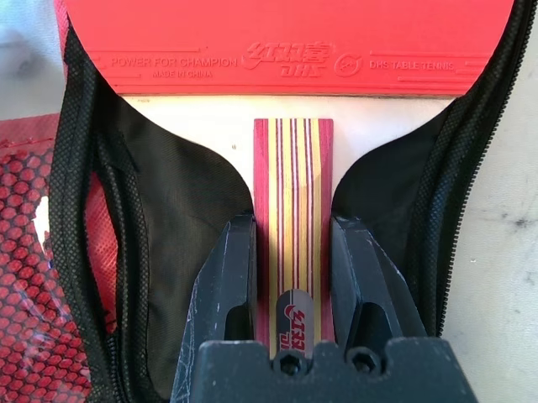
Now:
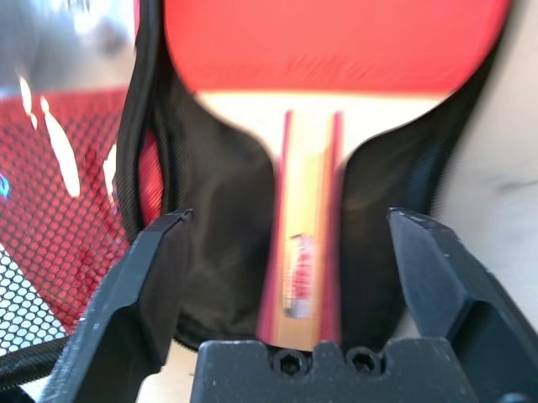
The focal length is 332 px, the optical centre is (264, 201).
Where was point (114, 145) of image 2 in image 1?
[45, 196]
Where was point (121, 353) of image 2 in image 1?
on the gripper
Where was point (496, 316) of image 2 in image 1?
on the gripper
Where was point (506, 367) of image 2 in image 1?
on the gripper
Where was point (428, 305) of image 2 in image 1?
on the gripper
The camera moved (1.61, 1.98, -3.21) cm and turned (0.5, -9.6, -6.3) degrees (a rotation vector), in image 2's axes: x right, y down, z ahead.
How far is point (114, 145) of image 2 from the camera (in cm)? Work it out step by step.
Same point in image 1: (45, 196)
Lens distortion: small
Corrected for the turn = (45, 196) rotated by (-0.5, 9.6, 6.3) degrees = (119, 180)
Parallax in y = 180 - 145 = 35 px
Pixels from centre = 180 - 201 = -21 px
Depth = (focal length * move down - pixels from centre * move ahead) / parallax = (332 * 1.98 - (-21) * (-3.21)) / 35 = (657.36 - 67.41) / 35 = 589.95 / 35 = 16.9 cm
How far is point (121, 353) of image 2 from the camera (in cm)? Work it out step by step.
Same point in image 1: it moves with the camera, so can't triangulate
Depth ≈ 7.6 cm
